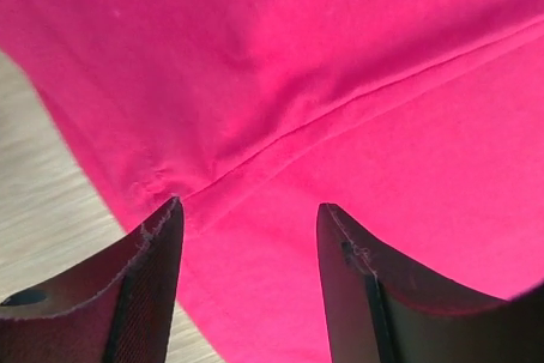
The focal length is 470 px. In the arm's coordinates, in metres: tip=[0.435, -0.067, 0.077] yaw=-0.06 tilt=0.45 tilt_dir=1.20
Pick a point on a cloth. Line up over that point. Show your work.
Cloth: pixel (382, 41)
Where the gripper would land: (234, 136)
Gap right in the image ≈ 0.061 m
Gap up in the image ≈ 0.039 m
Image right, in the arm's axes = (cos(yaw), sin(yaw)) = (cos(-0.06), sin(-0.06)) = (0.998, -0.060)
Image up, in the arm's axes = (-sin(yaw), cos(yaw)) = (0.060, 0.998)
Move = gap right · image right + gap up · image up = 0.061 · (0.998, -0.060) + 0.039 · (0.060, 0.998) = (0.063, 0.035) m
New position = tip + move = (0.435, -0.067) + (0.063, 0.035) = (0.498, -0.032) m
Length of the move = √(0.063² + 0.035²) = 0.072 m
Lined up already (within 0.02 m)? 0.072 ≥ 0.02, so no
